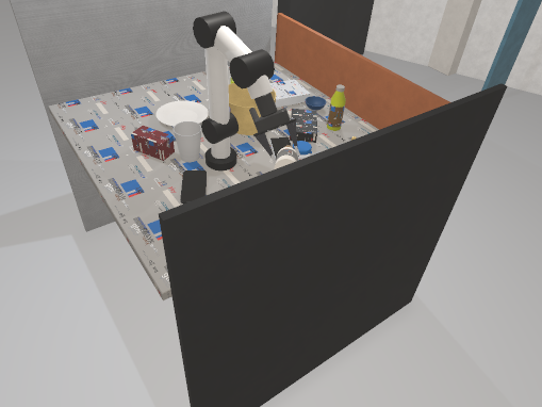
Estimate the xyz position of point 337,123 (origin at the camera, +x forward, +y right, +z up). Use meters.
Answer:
(1.586, 0.247, 0.301)

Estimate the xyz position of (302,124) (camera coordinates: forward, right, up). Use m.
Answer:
(1.560, 0.118, 0.292)

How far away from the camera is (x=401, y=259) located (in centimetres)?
148.2

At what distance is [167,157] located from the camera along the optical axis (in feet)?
4.672

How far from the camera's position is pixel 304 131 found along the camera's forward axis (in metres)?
1.523

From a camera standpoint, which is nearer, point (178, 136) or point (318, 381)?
point (178, 136)

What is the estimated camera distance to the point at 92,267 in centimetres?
191.2

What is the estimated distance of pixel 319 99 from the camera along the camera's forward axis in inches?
68.53

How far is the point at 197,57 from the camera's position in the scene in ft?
6.124

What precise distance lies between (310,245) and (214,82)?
0.538m

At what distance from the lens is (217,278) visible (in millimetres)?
898

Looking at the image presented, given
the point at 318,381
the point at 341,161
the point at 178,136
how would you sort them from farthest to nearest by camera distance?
the point at 318,381 → the point at 178,136 → the point at 341,161

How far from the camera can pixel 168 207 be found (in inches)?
49.09

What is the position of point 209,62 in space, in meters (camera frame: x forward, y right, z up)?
(1.174, -0.170, 0.389)

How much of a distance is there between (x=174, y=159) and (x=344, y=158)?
700 millimetres

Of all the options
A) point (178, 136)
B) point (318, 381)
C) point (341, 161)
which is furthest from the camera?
point (318, 381)

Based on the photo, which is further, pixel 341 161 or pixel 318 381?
pixel 318 381

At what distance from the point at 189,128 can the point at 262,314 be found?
26.02 inches

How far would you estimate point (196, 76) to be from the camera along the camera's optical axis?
6.191 feet

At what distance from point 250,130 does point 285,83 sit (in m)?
0.383

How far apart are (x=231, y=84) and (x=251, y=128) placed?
20.3cm

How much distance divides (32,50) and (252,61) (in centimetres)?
91.2
